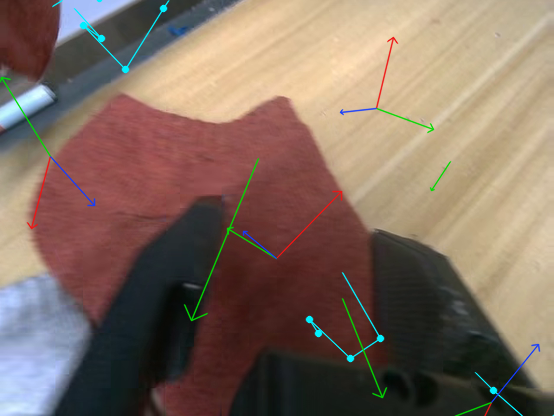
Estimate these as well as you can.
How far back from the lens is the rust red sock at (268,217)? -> about 4.8 inches
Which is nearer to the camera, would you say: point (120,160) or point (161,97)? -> point (120,160)
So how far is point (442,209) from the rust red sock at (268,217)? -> about 2.7 inches
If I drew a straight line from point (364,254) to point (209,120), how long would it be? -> about 3.7 inches
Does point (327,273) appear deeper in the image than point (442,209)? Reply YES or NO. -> NO
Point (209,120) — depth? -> about 6.3 inches
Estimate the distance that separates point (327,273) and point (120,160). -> about 3.8 inches
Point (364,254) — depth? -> about 4.7 inches
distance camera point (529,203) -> about 5.1 inches
